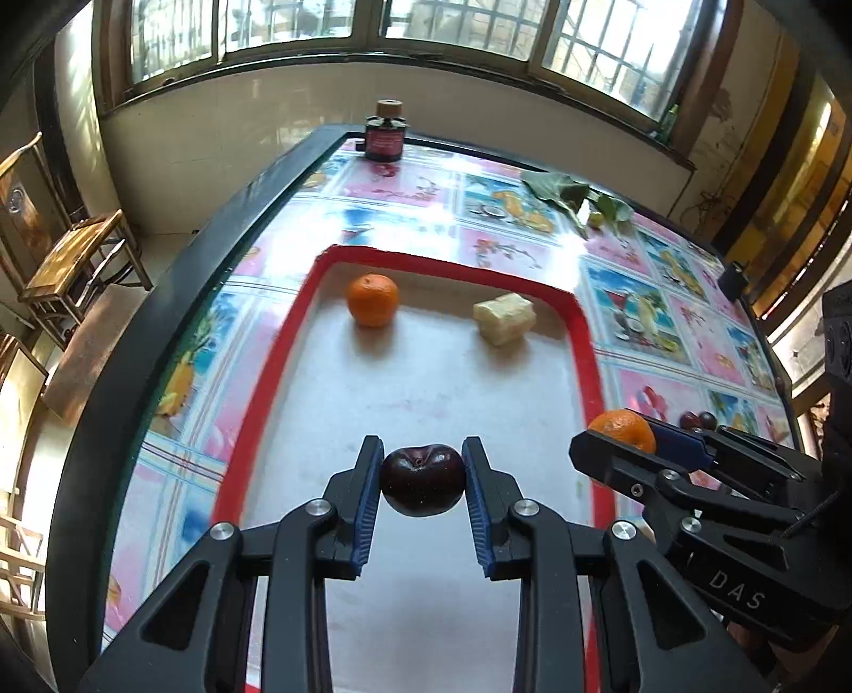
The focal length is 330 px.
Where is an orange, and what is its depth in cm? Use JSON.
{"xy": [374, 294], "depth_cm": 20.3}
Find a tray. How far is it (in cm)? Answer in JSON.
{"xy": [424, 624], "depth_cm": 12.8}
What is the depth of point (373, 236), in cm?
29.0
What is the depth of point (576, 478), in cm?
18.5
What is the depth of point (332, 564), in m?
0.064
